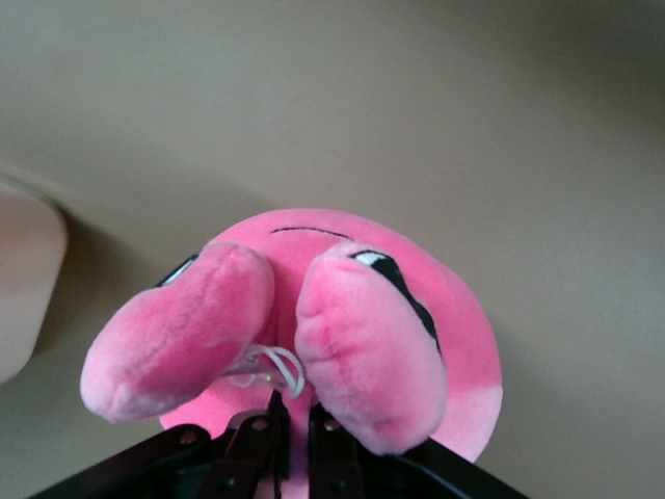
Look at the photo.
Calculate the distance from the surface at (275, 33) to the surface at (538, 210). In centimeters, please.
28.9 cm.
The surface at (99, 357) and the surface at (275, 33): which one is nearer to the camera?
The surface at (99, 357).
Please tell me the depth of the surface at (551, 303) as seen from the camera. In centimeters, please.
37.3 cm.
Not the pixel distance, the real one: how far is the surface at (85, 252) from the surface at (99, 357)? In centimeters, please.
35.3 cm.
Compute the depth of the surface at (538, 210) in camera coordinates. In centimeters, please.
36.5 cm.
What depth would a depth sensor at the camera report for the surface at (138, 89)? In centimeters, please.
37.6 cm.
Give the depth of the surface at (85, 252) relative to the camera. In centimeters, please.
39.6 cm.
